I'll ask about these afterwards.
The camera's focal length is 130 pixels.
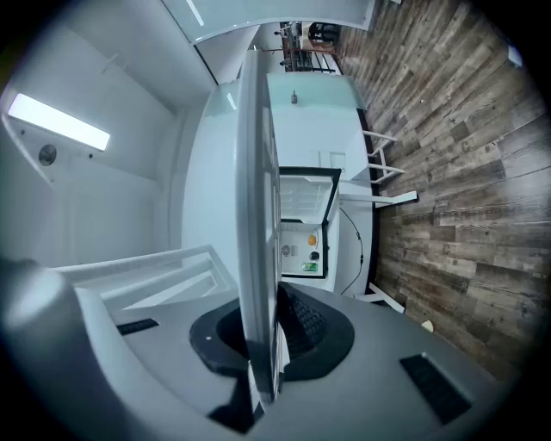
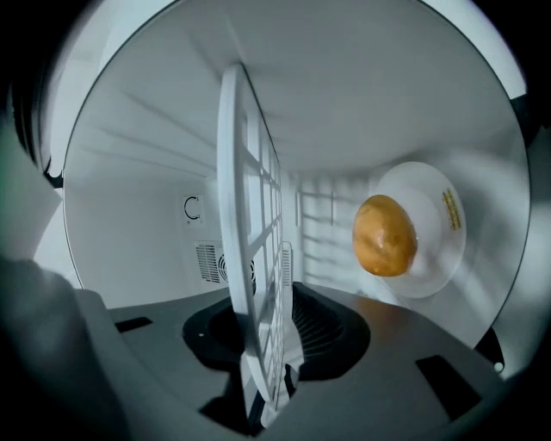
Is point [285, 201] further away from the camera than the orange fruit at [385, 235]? Yes
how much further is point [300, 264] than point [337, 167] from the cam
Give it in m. 0.07m
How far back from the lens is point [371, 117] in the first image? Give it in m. 1.24m
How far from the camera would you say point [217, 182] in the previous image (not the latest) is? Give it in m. 1.47m
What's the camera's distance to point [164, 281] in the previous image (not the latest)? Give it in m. 0.77m
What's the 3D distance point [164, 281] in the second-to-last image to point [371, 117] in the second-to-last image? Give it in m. 2.88m
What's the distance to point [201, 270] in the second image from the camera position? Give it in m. 0.25m
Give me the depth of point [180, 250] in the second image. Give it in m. 0.24m
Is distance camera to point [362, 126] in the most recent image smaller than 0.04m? No
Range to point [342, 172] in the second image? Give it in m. 0.19m
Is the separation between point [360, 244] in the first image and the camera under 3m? Yes
